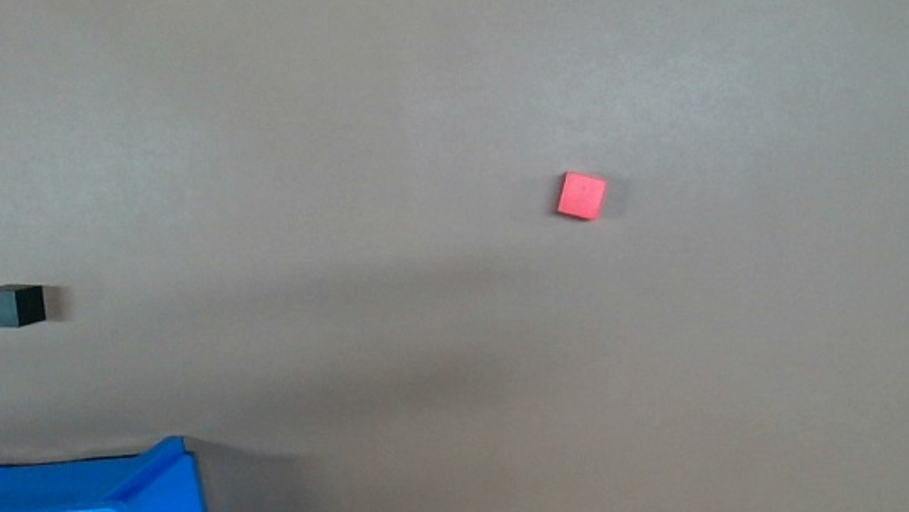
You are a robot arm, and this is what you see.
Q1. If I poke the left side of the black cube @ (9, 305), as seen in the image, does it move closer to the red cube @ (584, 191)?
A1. yes

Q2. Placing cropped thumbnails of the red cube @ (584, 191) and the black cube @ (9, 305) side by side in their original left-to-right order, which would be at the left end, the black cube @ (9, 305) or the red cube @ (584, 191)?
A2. the black cube

